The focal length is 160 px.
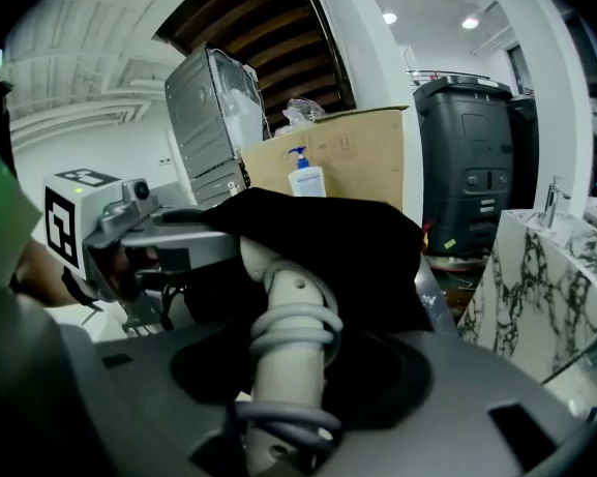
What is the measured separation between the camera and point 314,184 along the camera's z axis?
1.282 feet

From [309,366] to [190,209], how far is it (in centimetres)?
16.7

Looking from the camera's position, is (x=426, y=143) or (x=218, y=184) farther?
(x=218, y=184)

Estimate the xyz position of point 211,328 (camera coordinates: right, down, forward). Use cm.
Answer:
(-4.0, 4.2, 6.1)

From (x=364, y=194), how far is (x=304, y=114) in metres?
0.376

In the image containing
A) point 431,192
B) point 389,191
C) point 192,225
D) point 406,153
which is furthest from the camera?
point 431,192

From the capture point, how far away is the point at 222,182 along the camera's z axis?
890 mm

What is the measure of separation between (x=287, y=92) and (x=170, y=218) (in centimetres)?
228.2

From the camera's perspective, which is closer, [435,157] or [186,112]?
[435,157]

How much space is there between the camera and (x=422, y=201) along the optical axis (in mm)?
558

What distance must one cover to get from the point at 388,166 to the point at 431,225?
603 millimetres

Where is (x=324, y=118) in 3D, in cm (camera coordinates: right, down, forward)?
(6.9, -31.9, 35.0)

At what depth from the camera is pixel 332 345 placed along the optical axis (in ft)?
0.249

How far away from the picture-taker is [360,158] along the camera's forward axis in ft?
1.291

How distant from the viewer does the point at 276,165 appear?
18.82 inches

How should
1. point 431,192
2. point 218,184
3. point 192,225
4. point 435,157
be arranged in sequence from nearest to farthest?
1. point 192,225
2. point 435,157
3. point 431,192
4. point 218,184

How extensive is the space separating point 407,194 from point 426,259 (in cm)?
48.5

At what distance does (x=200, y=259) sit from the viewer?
0.339 ft

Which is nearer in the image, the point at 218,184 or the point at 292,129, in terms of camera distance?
the point at 292,129

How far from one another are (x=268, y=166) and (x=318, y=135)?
0.193 m

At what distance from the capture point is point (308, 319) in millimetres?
71

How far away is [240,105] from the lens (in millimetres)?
762

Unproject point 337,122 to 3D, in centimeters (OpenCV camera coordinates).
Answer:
(10.5, -30.8, 35.1)
